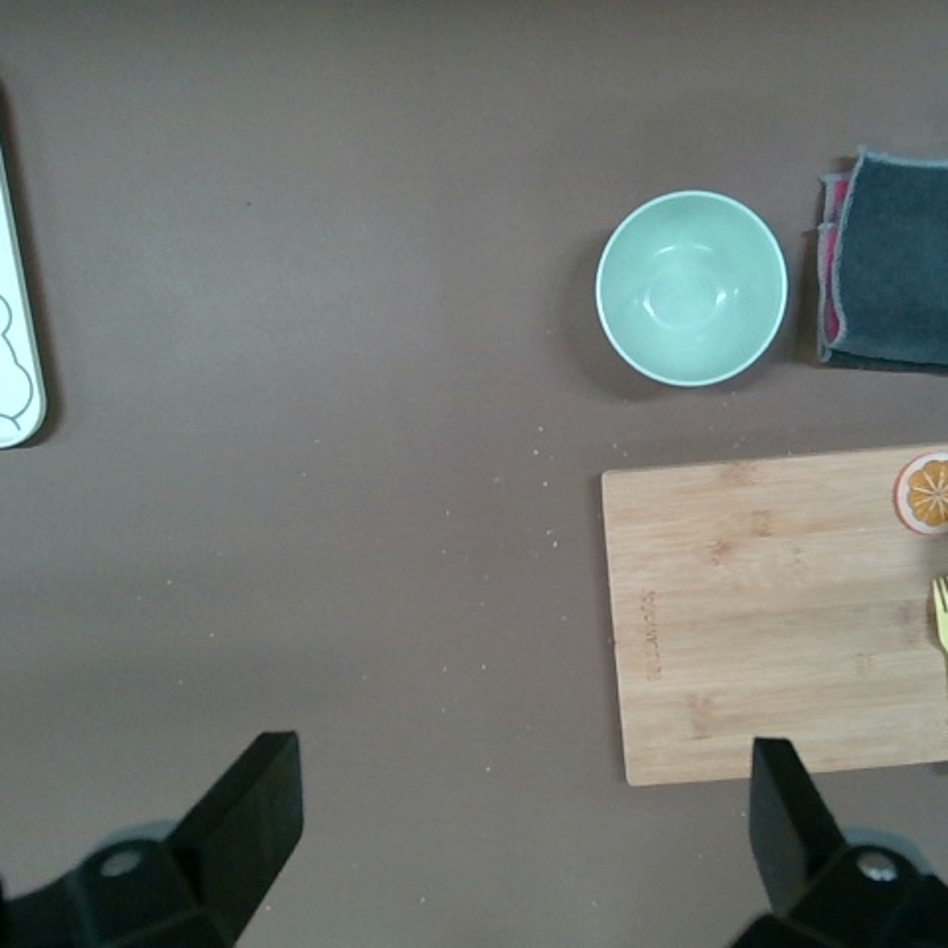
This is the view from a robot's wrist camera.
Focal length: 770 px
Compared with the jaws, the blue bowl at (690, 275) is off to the right.
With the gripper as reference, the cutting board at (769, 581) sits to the right.
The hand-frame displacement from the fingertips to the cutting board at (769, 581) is 14.6 cm right, 5.8 cm down and 37.3 cm forward.
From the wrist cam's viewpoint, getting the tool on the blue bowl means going up.
